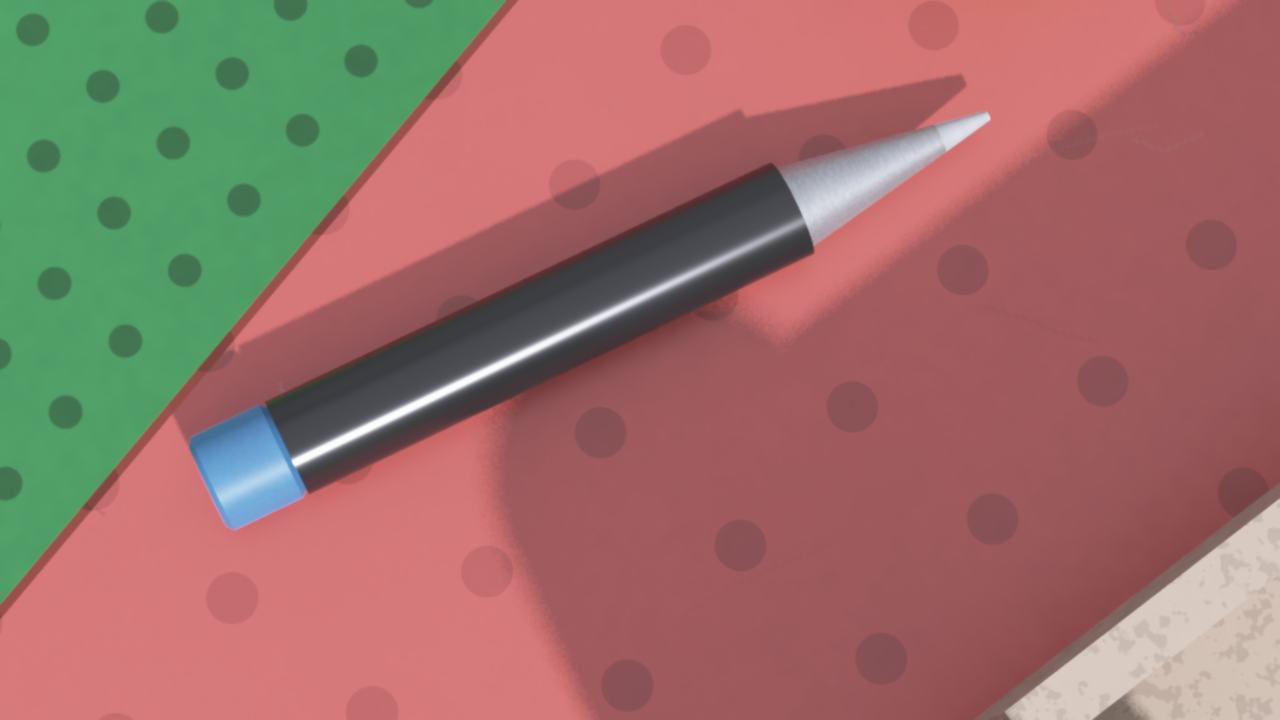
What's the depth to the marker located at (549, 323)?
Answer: 0.627 m.
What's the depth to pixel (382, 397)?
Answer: 0.625 m.
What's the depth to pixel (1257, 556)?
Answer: 0.566 m.
